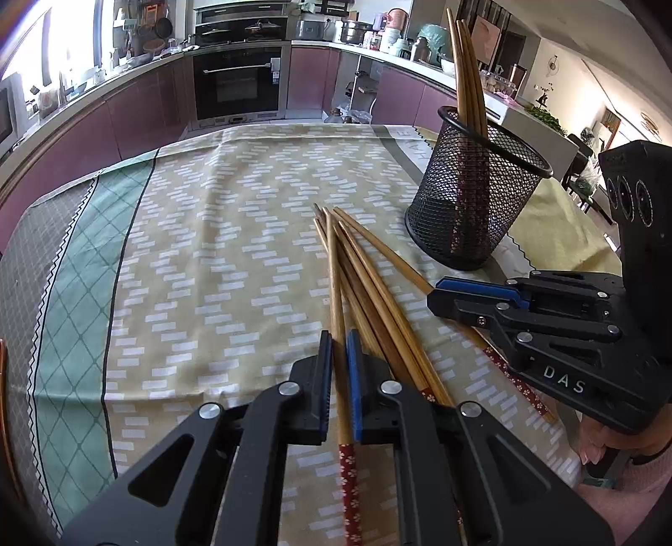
### Is the spot at 435,206 farther from the camera than the spot at 340,451, or is it the other way around? Reply in plain English.
Probably the spot at 435,206.

### Estimate the camera's range to the spot at 148,293. Reply in plain English.
Around 5.2 inches.

### How much distance separates the camera from the spot at 233,205? Reply in plain English.
It's 7.4 inches away.

### distance camera the spot at 416,340
Reply in plain English.
It's 5.3 inches away.

### The spot at 193,86 closer than the spot at 448,97?
No

### Determine the distance from the spot at 448,97 to the spot at 193,86. Reply in plain English.
Straight line: 78.5 inches.

### Find the real distance, not the image one, between the spot at 435,206 and the spot at 416,340. Reply in plain English.
Approximately 3.7 inches.

